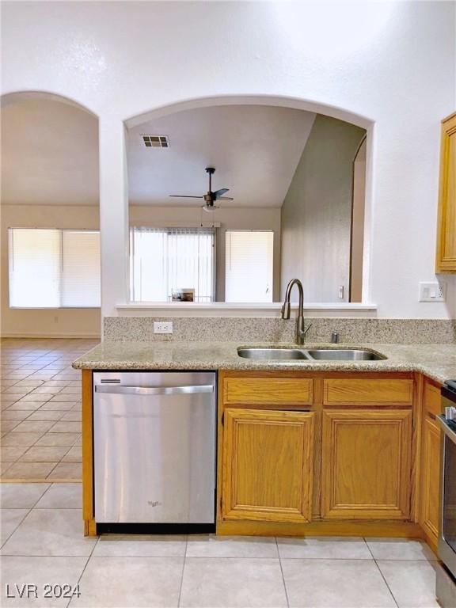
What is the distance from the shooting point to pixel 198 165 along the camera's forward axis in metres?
6.01

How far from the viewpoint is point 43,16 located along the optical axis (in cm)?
234

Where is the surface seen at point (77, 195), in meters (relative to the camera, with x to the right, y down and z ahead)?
(-2.81, -2.04, 7.48)

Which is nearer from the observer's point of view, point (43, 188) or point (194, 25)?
point (194, 25)

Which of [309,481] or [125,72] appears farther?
[125,72]

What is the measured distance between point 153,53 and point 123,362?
1809 millimetres

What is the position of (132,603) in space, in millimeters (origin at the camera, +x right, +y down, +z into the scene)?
(-376, 1181, 1573)

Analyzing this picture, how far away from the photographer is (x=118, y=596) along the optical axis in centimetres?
161

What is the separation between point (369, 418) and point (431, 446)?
0.29 metres

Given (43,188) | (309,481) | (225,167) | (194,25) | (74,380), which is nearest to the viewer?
(309,481)

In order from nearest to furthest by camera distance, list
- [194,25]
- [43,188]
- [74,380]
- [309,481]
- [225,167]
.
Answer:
[309,481], [194,25], [74,380], [225,167], [43,188]

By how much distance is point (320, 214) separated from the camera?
4.34 m

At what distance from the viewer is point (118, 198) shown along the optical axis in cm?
238

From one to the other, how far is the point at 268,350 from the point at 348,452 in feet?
2.29

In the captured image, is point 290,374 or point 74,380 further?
point 74,380

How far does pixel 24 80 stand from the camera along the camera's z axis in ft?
7.73

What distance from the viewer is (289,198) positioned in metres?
6.95

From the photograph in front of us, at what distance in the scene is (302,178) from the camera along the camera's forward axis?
18.4 ft

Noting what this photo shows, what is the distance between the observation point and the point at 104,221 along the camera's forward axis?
239cm

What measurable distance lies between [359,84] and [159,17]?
1238 mm

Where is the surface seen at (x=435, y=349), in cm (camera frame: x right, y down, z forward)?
(119, 26, 228)

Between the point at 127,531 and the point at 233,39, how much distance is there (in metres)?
2.76

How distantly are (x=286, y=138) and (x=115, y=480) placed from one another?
4.58 meters
